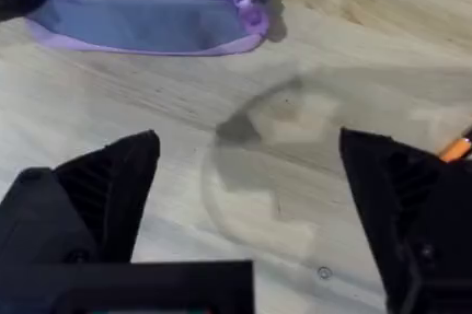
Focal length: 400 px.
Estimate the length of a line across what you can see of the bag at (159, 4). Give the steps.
True size ≈ 17.1 cm
Opposite edges: (44, 4), (263, 4)
Size in pixels = 263 - 44 = 219 px
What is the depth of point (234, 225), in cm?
37.4
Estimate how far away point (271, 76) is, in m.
0.36
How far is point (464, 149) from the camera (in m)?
0.34
